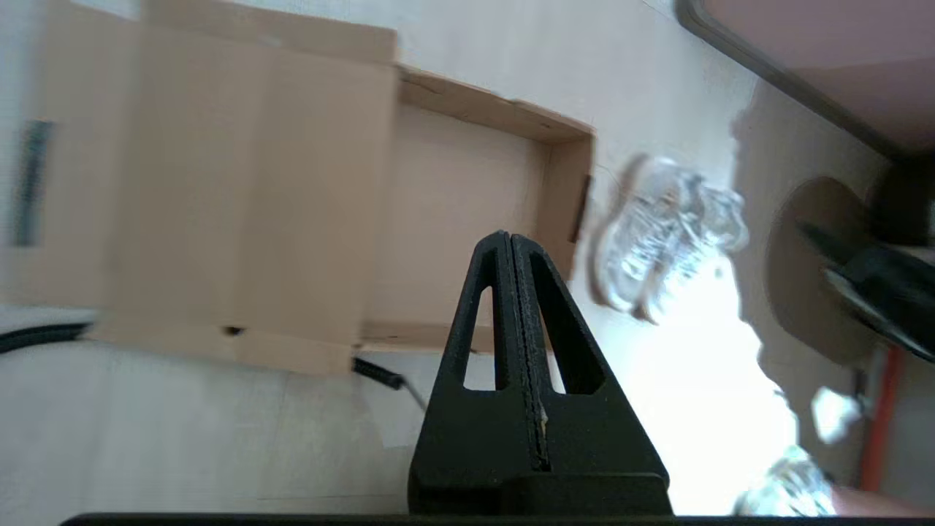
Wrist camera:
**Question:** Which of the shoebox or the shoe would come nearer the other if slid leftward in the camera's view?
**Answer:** the shoe

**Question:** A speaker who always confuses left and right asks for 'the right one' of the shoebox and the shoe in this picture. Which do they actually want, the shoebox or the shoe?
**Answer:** the shoebox

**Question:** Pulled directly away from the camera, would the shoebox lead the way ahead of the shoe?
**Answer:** no

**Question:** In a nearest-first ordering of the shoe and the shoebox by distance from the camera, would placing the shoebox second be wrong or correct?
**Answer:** wrong

